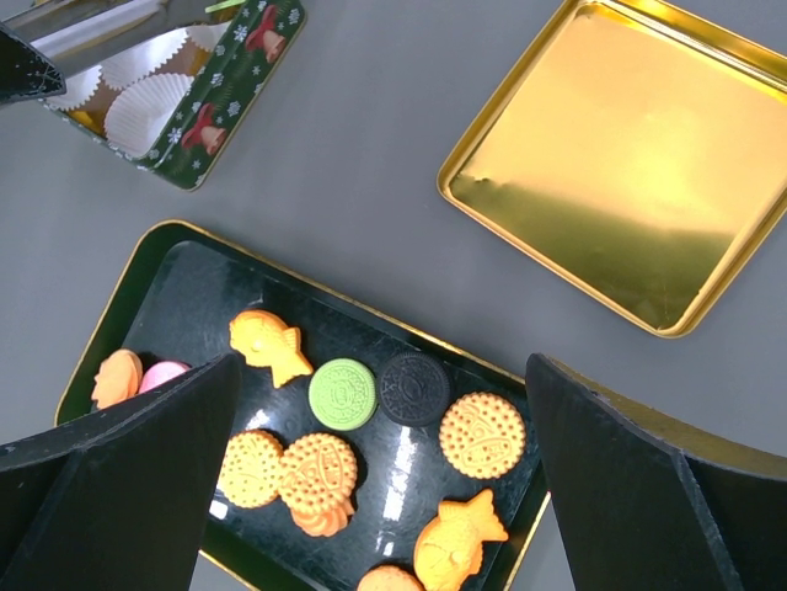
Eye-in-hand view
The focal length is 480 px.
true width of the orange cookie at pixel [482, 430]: 4.7cm
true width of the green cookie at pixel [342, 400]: 4.4cm
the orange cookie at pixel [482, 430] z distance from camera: 27.8cm
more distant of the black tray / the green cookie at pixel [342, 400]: The black tray
